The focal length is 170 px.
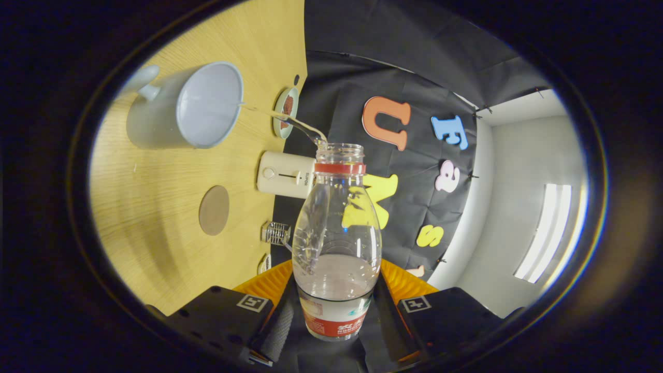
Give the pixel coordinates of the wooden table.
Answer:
(155, 248)

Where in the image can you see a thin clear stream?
(290, 120)

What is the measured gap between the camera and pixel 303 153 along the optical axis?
0.771 metres

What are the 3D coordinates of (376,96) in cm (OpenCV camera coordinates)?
(22.4, -61.5, 78.6)

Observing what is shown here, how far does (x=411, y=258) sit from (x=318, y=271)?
4.127ft

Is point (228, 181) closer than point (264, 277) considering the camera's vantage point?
No

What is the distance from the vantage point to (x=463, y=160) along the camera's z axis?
1.009m

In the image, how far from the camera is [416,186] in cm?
96.1

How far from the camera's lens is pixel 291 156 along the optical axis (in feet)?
1.426

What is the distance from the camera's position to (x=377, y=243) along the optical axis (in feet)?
0.315

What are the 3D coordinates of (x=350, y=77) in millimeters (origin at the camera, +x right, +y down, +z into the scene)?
(78, -720, 728)

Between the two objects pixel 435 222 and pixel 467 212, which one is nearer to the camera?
pixel 435 222

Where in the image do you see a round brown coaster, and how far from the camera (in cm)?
(214,210), 24.3 cm

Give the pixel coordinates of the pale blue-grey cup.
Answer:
(191, 106)

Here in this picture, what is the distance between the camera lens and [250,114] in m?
0.292

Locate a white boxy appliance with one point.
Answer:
(282, 174)

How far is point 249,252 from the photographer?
1.466 ft

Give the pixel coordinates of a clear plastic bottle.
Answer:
[336,233]

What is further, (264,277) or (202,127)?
(202,127)

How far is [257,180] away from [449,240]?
1476 millimetres

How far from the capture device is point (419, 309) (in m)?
0.054

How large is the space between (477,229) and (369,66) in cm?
192.7

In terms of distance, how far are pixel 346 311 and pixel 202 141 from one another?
0.274m
